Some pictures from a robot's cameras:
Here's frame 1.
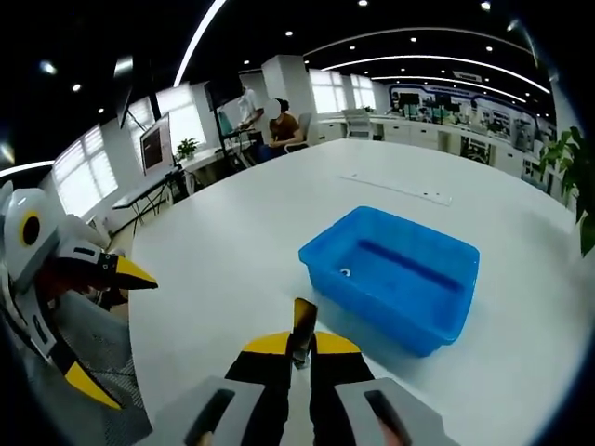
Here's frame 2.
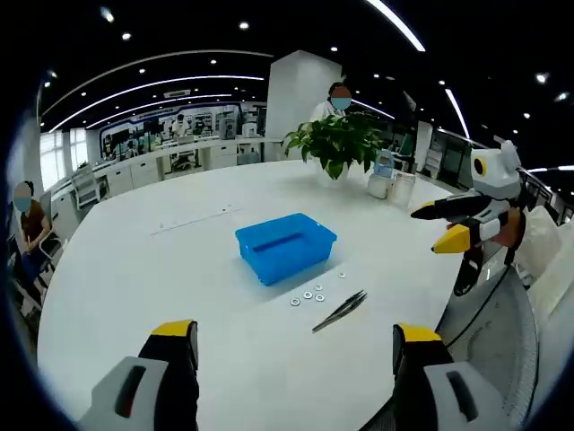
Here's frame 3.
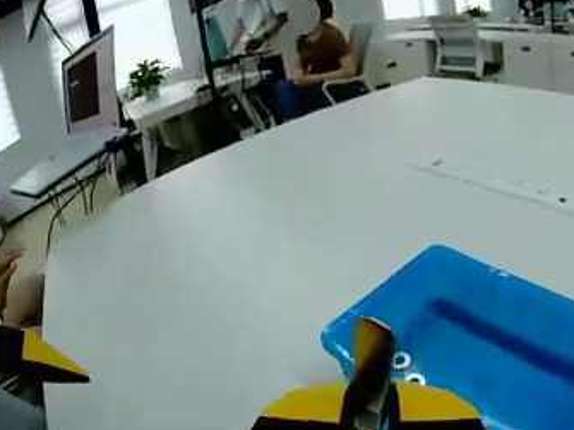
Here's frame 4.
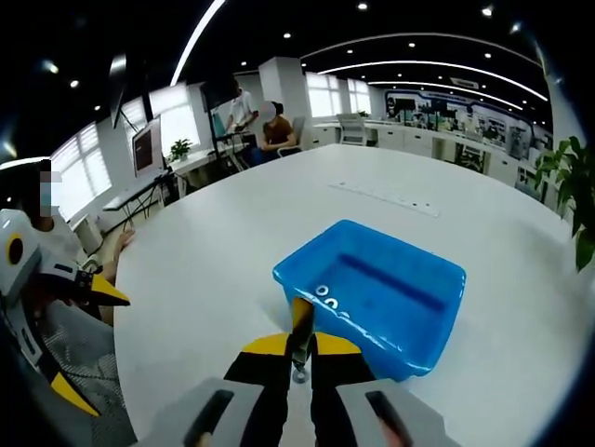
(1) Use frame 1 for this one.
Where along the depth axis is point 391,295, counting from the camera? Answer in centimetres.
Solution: 19 centimeters
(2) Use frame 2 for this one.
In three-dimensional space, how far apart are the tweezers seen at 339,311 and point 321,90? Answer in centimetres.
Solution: 331 centimeters
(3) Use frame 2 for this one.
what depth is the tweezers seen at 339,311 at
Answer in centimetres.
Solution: 28 centimeters
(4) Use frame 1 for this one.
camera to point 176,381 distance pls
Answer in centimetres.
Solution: 13 centimeters
